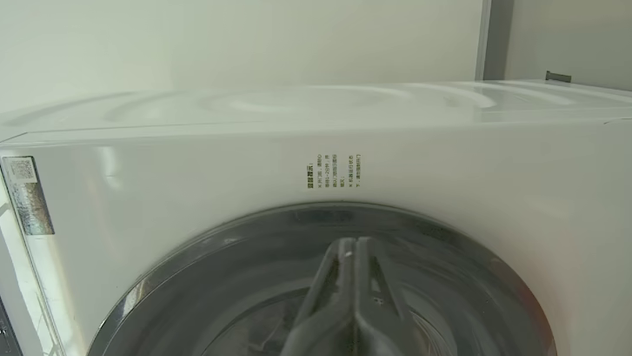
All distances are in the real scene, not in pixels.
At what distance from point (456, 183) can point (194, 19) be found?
2.209 feet

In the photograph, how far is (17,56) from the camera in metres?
0.878

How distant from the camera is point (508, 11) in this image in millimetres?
914

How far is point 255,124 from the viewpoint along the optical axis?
1.256 feet

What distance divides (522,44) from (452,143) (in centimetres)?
66.7

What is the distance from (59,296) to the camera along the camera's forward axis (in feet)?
1.345

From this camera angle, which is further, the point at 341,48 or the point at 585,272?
the point at 341,48

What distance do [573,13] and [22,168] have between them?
816 mm

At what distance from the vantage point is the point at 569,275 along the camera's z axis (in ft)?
1.321

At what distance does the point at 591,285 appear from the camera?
406 millimetres

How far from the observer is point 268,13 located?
87.9 centimetres

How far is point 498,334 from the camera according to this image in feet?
1.327

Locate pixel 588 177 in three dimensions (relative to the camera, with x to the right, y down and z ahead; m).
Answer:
(0.259, -0.003, 0.380)

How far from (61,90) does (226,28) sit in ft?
1.093

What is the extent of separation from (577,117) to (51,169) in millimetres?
452

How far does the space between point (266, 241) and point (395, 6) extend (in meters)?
0.673

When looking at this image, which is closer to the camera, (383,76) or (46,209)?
(46,209)

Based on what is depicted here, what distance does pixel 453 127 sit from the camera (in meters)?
0.369

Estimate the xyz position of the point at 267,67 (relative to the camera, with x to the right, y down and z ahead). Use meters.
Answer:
(-0.092, -0.215, 0.905)

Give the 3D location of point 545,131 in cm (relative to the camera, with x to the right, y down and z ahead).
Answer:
(20.6, -4.3, 37.0)

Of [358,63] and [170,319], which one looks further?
[358,63]
